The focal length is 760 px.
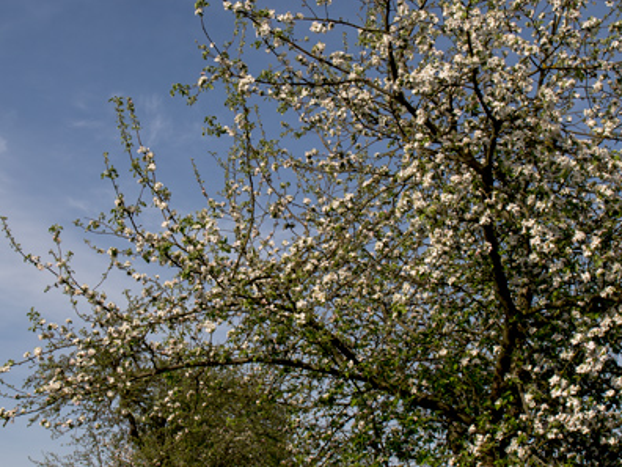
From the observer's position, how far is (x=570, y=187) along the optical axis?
9.99 metres

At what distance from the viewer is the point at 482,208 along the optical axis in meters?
9.01

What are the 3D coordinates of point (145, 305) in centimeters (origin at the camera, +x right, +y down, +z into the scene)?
(-226, 98, 1018)

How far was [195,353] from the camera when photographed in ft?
34.5

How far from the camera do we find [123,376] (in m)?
9.24

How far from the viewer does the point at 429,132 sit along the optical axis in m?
9.40

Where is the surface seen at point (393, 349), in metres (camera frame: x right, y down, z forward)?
(1.02, 1.48, 9.90)

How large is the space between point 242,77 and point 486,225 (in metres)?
3.47

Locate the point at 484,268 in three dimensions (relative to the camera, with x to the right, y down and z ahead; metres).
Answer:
(2.16, 0.44, 9.96)

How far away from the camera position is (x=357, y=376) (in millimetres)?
9320

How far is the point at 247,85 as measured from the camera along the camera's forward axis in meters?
9.53

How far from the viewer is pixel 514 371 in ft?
32.1

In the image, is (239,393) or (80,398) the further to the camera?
(239,393)

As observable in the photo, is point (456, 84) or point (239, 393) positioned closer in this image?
point (456, 84)

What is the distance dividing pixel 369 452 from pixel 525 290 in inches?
115

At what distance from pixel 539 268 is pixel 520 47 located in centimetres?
277

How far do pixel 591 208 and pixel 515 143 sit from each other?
1.26m

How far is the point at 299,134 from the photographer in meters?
11.1

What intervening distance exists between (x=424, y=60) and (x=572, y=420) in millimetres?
4474

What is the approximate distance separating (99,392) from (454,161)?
5209 millimetres
